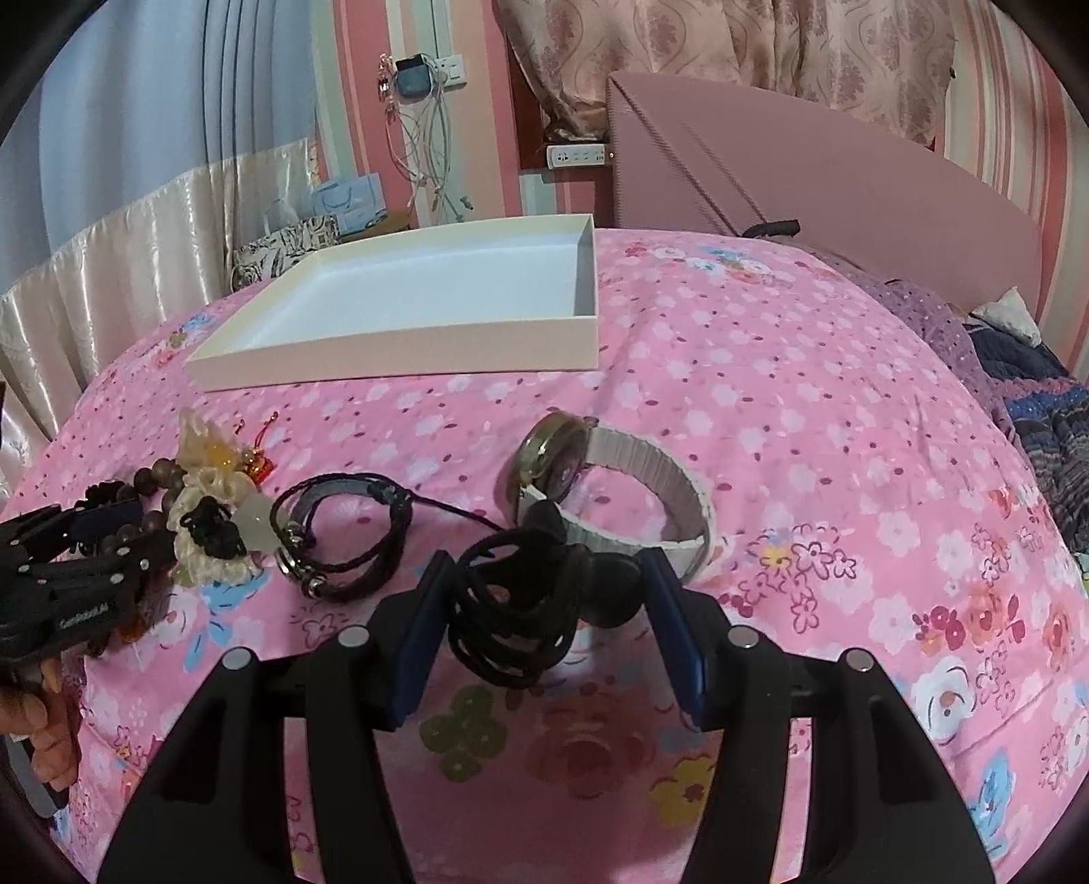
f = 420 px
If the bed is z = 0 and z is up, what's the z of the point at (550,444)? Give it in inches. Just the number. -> 1.2
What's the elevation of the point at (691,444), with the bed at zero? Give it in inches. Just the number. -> 0.0
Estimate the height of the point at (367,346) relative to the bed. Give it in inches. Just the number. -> 0.9
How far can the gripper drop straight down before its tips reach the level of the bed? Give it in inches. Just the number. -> 0.6
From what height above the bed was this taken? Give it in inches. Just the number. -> 5.1
